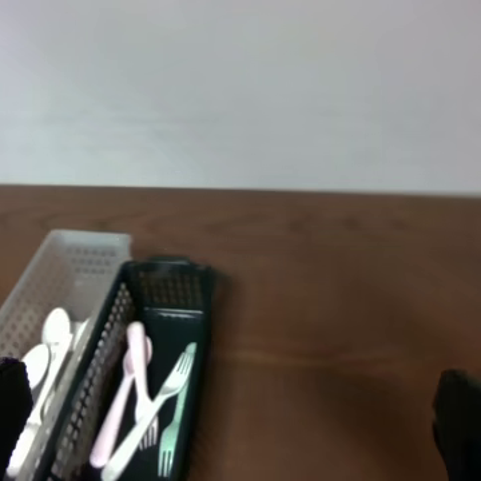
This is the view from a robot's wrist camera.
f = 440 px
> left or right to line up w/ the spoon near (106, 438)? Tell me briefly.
From what I can see, left.
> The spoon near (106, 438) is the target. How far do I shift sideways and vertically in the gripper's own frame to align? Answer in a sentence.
Go 0.138 m to the left and 0.331 m down.
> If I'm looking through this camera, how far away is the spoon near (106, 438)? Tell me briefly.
Approximately 0.480 m.
